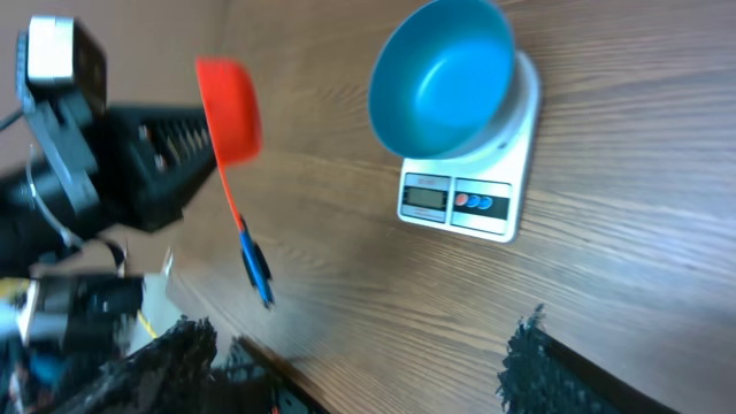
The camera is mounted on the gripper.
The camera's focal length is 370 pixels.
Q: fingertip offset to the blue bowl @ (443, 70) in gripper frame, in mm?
Estimate: 90 millimetres right, 33 millimetres up and 394 millimetres forward.

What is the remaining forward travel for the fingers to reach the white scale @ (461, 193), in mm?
Approx. 322 millimetres.

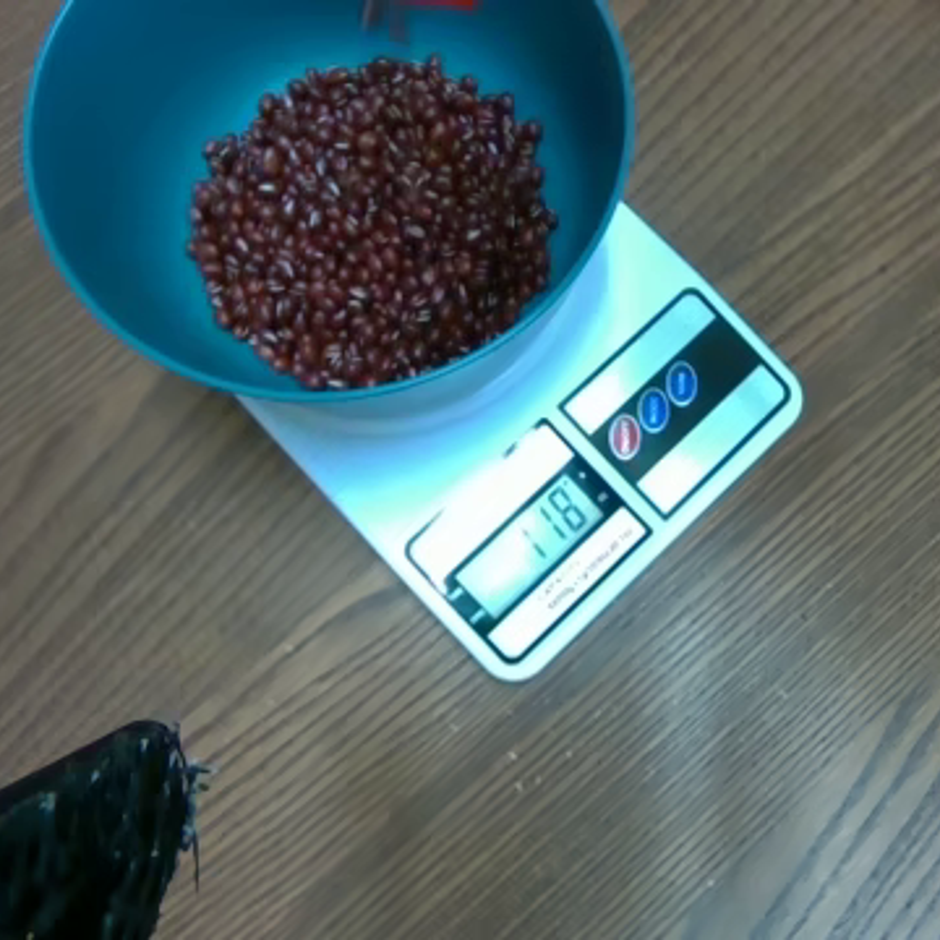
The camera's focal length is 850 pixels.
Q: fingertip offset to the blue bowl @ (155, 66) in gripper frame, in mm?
Estimate: 141 millimetres left, 71 millimetres up and 225 millimetres forward.

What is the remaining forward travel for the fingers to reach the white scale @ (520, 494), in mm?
Approx. 192 millimetres.

